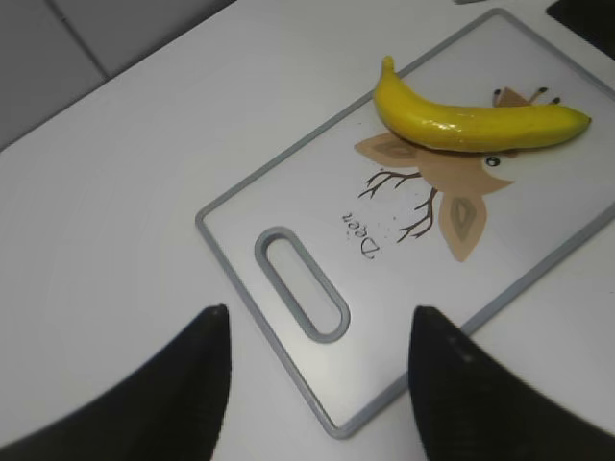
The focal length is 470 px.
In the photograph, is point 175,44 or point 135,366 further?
point 175,44

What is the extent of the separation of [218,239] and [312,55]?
0.721ft

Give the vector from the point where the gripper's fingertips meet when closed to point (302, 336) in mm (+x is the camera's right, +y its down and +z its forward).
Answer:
(-8, 64, 256)

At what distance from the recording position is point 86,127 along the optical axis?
50.8cm

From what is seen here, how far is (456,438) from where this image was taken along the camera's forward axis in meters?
0.086

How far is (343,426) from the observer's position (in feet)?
1.132

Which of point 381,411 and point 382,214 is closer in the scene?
point 381,411

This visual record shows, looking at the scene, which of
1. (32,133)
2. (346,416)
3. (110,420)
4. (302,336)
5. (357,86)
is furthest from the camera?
(32,133)

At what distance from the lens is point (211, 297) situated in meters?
0.409

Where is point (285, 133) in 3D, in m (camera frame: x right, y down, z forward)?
(-0.024, -0.081, 0.462)

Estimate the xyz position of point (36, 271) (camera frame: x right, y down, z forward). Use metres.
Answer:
(-0.257, 0.052, 0.449)

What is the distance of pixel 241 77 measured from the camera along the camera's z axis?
50.0 centimetres

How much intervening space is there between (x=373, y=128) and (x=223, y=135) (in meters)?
0.150

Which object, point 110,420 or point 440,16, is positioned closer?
point 110,420

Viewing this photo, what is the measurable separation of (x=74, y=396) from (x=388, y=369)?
0.260 m

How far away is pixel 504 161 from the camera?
15.99 inches

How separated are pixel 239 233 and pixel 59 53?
276 millimetres

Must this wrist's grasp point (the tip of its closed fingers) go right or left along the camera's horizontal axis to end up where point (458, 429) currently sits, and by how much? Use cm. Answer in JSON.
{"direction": "right", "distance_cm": 2.4}

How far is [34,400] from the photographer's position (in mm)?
400

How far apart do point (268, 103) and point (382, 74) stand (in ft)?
0.390

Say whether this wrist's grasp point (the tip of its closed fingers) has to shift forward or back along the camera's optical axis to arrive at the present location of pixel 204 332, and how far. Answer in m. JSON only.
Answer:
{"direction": "back", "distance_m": 0.019}

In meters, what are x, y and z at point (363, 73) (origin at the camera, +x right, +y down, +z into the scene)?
(0.054, -0.143, 0.474)

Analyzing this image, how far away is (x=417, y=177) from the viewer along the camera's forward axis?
1.355 feet

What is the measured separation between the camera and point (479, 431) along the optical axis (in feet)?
0.245

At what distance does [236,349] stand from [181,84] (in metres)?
0.289

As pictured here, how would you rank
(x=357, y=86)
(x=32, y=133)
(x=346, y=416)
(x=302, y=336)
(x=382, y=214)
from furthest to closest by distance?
(x=32, y=133) → (x=357, y=86) → (x=382, y=214) → (x=302, y=336) → (x=346, y=416)

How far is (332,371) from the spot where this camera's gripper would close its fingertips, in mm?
257
